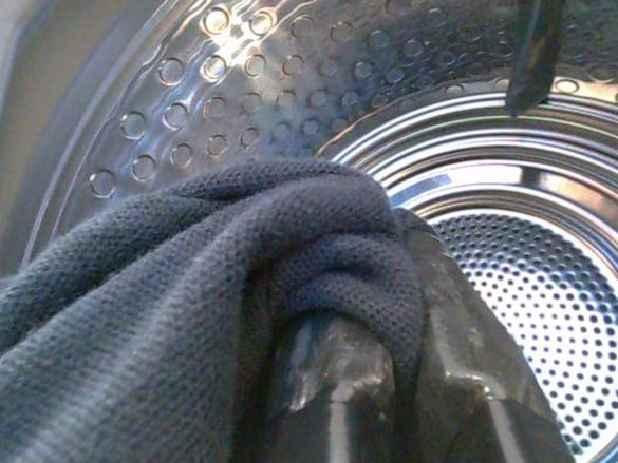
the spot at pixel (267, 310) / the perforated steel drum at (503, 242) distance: 55 cm
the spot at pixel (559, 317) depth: 51 cm
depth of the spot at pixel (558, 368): 50 cm
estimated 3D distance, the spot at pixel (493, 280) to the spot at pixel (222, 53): 42 cm
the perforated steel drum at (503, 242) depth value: 54 cm
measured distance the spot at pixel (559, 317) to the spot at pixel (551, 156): 19 cm
